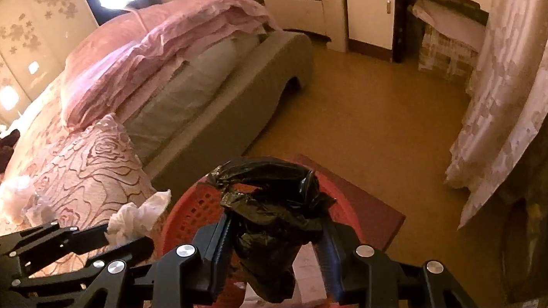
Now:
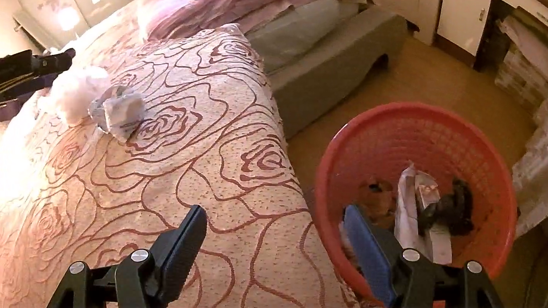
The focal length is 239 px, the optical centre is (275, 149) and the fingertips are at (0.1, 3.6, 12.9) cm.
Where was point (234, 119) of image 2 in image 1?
[93, 218]
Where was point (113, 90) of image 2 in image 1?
[33, 197]
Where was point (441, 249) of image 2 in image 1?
[310, 286]
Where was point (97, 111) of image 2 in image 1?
[25, 218]
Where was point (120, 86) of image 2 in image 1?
[37, 193]
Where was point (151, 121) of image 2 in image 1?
[57, 220]
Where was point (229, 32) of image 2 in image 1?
[102, 127]
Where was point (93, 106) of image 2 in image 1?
[23, 214]
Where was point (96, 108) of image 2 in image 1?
[24, 216]
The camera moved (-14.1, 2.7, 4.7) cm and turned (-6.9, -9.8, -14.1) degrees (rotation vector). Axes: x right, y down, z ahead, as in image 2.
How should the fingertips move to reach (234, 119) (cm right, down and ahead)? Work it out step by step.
Match in image 1: (93, 218)
Lens distortion: too large to triangulate
Estimated depth ≈ 18.8 cm
Right of the camera = (x - centre x) · depth / focal length = (234 - 275) · 18.8 / 239 = -3.2 cm
Down from the camera = (y - centre y) · depth / focal length = (119 - 149) · 18.8 / 239 = -2.4 cm
From the fingertips = (right, down, depth) - fingertips = (-3.2, -2.4, 18.8) - (0.1, 3.6, 12.9) = (-3.3, -6.0, 5.9) cm
Between the fingers? no
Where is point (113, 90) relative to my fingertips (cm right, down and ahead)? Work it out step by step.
Match in image 1: (33, 197)
Lens distortion: too large to triangulate
Estimated depth ≈ 22.4 cm
Right of the camera ≈ -18.9 cm
Down from the camera ≈ -6.9 cm
From the fingertips = (right, down, depth) - fingertips = (-18.9, -6.9, 22.4) - (0.1, 3.6, 12.9) = (-19.0, -10.5, 9.5) cm
Between the fingers? no
